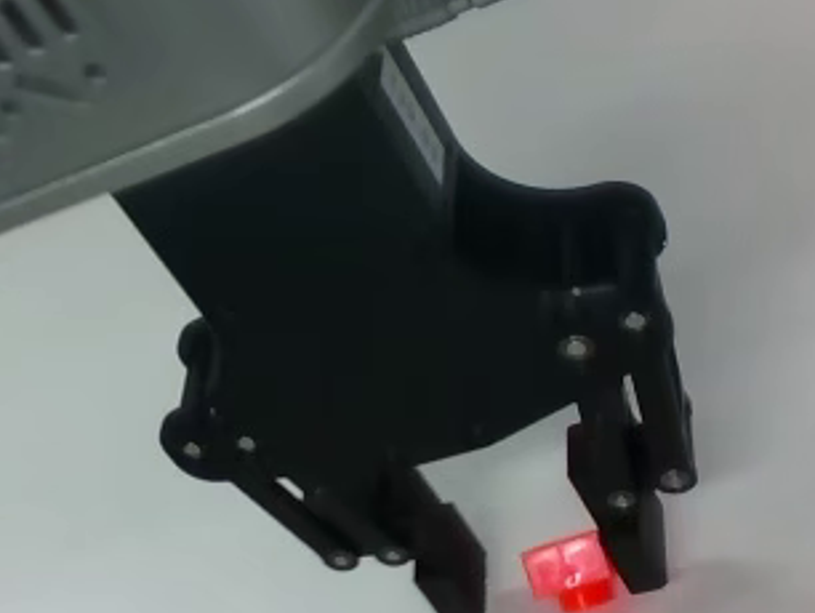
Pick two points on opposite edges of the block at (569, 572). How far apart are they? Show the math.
Physical span ≈ 1.5 cm
Edges: (560, 538), (581, 612)
Span in pixels = sqrt((581 - 560)^2 + (612 - 538)^2) = 77 px
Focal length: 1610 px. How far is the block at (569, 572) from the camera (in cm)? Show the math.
Distance = focal length * physical span / span in pixels = 1610 * 1.5 / 77 = 31.4 cm
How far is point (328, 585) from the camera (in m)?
0.35
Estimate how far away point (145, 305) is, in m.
0.42
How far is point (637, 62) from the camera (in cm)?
38.7
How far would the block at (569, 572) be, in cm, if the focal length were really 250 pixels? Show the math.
Distance = focal length * physical span / span in pixels = 250 * 1.5 / 77 = 4.9 cm
